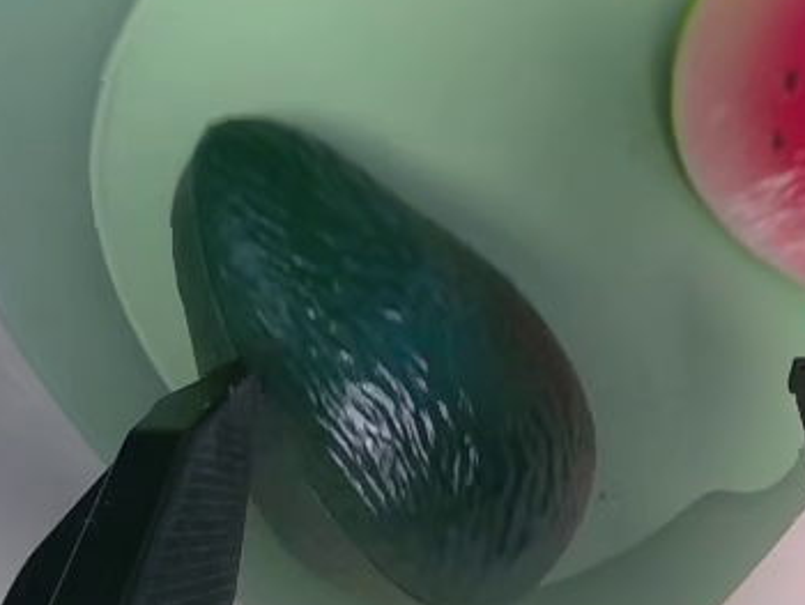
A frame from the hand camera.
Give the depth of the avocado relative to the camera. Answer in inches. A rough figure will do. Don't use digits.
five inches

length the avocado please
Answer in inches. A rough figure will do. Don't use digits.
four inches

